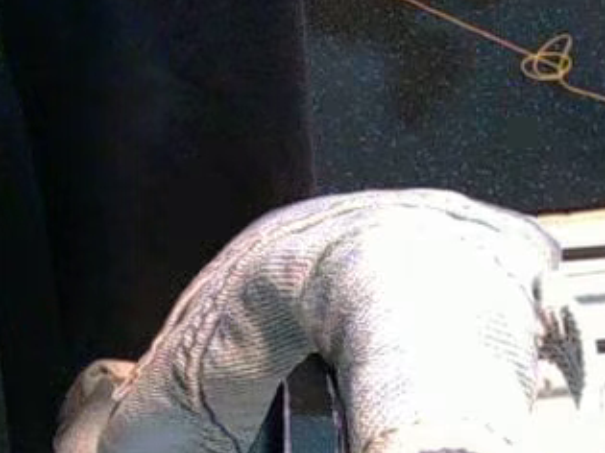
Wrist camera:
Between the spot at (200, 338) and the spot at (381, 446), the one that comes first in depth is the spot at (381, 446).
Relative to the camera, the pale denim garment located at (417, 309) sits at a depth of 0.088 metres.
Of the spot at (242, 304) and the spot at (459, 71), the shallower in depth is the spot at (242, 304).
